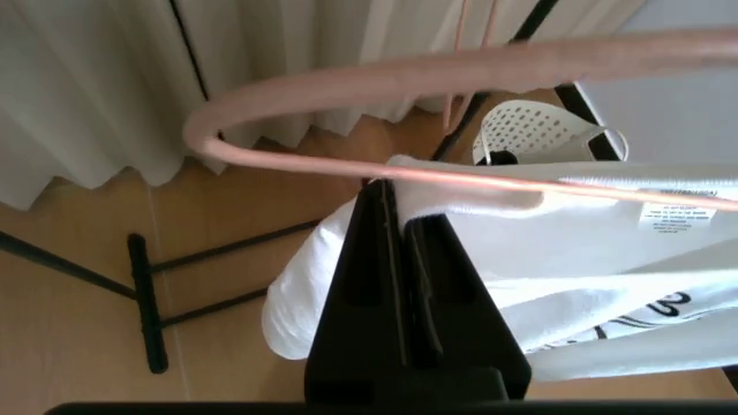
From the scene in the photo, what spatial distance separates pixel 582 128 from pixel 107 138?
1.396 m

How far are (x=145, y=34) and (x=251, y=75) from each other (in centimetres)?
26.2

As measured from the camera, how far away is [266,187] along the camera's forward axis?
1.257m

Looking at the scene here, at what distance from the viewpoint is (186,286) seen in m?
1.092

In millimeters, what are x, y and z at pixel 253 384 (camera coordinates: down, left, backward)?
(482, 304, -1016)

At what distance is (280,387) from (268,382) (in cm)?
3.8

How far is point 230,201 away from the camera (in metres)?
1.217

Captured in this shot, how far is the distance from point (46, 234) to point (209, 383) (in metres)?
0.653

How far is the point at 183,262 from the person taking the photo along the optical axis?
110.8 cm

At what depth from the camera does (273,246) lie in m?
1.181

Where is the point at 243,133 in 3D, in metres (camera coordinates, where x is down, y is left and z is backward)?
(-0.228, 0.372, -1.152)

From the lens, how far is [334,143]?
1.347 meters

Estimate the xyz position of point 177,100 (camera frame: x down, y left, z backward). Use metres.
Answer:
(-0.258, 0.455, -0.906)

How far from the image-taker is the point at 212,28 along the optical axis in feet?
2.496

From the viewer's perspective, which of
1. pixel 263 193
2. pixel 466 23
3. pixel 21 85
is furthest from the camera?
pixel 263 193

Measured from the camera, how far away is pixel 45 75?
2.555 feet

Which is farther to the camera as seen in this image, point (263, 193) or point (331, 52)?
point (263, 193)

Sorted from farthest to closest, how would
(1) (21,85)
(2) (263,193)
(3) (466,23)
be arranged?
1. (2) (263,193)
2. (3) (466,23)
3. (1) (21,85)

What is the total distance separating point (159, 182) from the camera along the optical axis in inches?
46.25

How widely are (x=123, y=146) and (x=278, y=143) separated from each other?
0.454 m

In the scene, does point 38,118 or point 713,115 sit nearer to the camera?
point 38,118

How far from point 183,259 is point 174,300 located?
11.7cm

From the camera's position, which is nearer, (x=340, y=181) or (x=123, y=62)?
(x=123, y=62)
